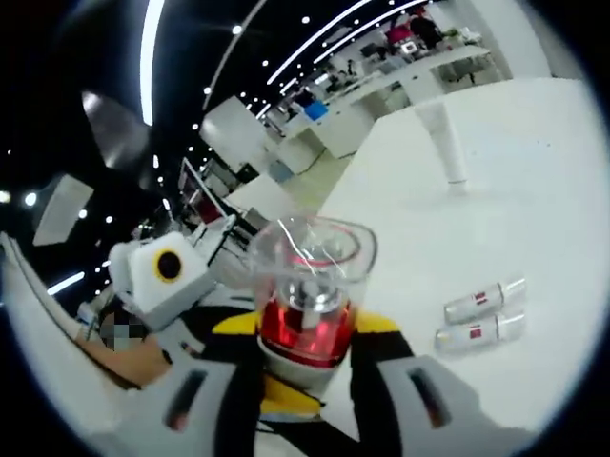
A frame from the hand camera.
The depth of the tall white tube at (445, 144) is 0.25 m.
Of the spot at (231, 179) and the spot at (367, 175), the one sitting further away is the spot at (231, 179).
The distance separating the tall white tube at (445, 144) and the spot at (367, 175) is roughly 0.35 m.
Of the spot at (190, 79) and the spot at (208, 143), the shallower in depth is the spot at (190, 79).
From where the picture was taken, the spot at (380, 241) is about 0.38 m away.
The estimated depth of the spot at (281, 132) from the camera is 3.56 m.
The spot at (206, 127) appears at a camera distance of 3.88 m.
